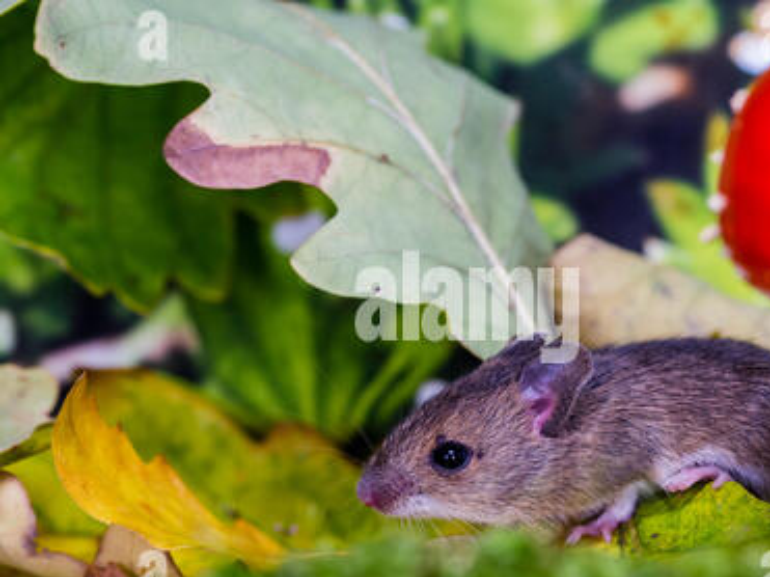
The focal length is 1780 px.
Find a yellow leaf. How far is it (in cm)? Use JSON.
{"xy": [142, 488], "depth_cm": 30.1}
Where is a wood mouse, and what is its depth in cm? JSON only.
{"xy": [607, 436], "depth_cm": 32.2}
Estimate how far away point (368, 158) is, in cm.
33.8
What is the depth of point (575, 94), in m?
0.472
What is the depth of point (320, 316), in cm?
41.6
